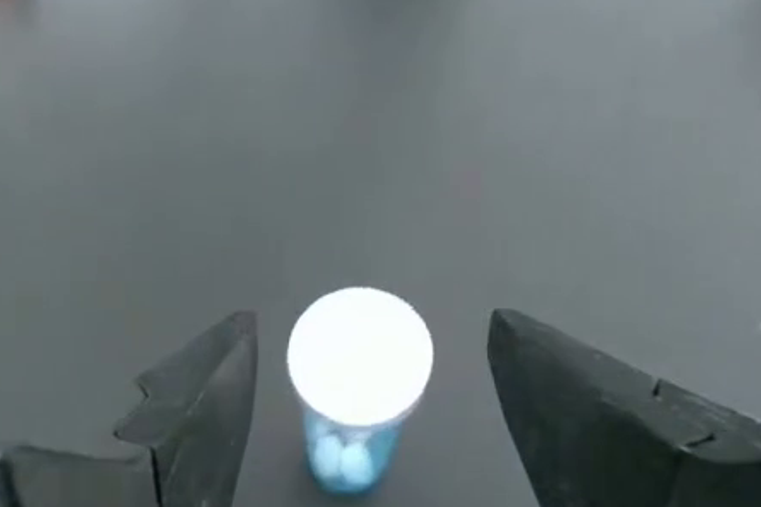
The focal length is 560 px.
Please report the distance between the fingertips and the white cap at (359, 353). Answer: 7mm
